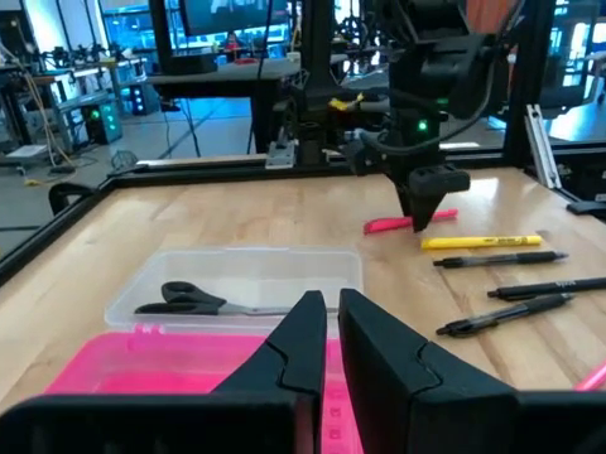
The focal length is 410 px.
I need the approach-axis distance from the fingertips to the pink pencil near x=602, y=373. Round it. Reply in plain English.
For the fingertips to be even with the pink pencil near x=602, y=373, the arm must advance 0.14 metres.
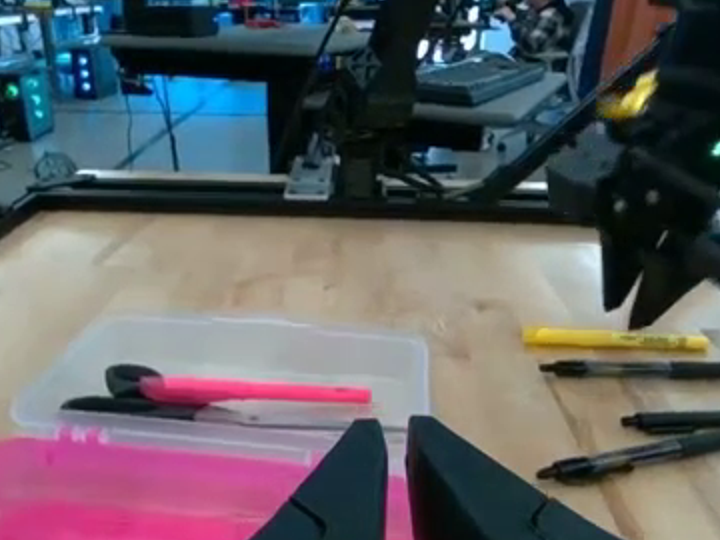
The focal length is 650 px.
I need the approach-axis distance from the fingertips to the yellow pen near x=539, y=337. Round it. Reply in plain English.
For the fingertips to be even with the yellow pen near x=539, y=337, the arm must advance 0.35 metres.
